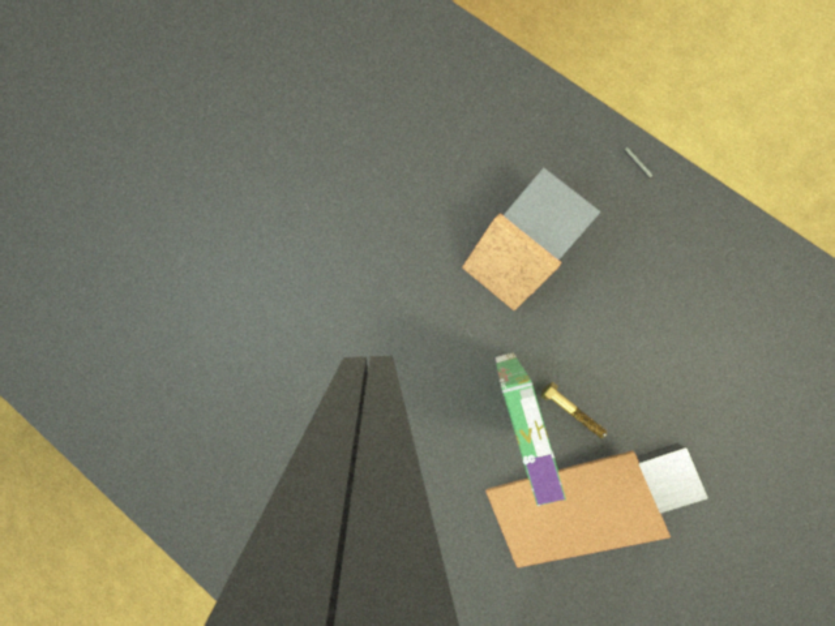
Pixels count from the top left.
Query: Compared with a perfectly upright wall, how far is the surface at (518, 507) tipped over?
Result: 81°
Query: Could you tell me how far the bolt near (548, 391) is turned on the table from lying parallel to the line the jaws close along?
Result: 40°
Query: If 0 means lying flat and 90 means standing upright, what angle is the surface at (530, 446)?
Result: 0°
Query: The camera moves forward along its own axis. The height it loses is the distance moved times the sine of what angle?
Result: 81°
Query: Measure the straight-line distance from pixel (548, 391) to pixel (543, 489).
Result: 13.9 centimeters
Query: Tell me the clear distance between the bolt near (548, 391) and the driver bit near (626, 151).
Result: 20.3 centimeters
